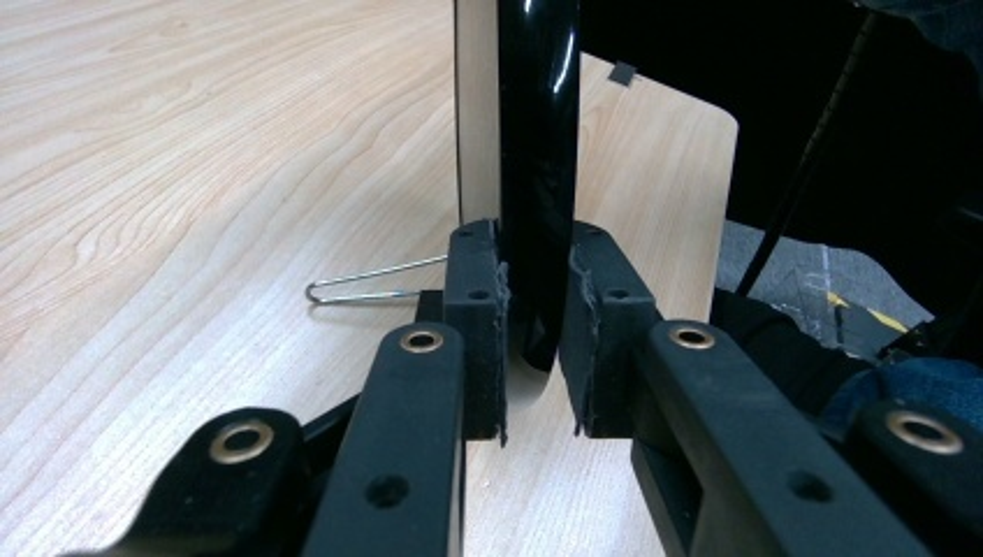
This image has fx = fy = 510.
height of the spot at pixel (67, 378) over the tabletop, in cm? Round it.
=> 0 cm.
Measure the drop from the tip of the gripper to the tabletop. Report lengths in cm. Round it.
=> 12 cm.
